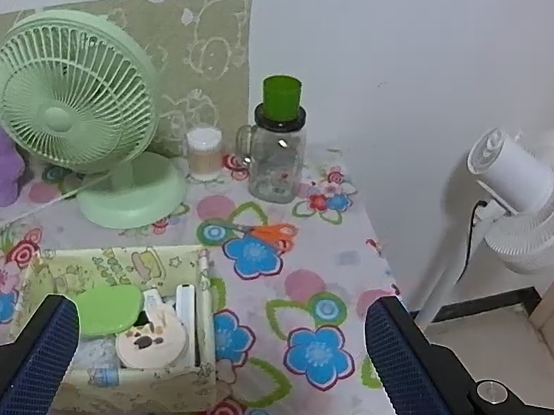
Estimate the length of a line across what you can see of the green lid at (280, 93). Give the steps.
Actual size ≈ 6.4 cm
Endpoints: (279, 122), (282, 75)
Size in pixels = √((282 - 279)² + (122 - 75)²) = 47 px
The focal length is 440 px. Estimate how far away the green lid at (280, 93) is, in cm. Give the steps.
Depth = focal length · actual size / size in pixels = 440 · 6.4 / 47 = 59.9 cm
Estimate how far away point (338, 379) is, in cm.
43.5
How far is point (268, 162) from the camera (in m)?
0.621
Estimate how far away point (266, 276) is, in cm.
55.3
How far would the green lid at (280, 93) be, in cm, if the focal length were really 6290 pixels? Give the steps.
Depth = focal length · actual size / size in pixels = 6290 · 6.4 / 47 = 856.5 cm
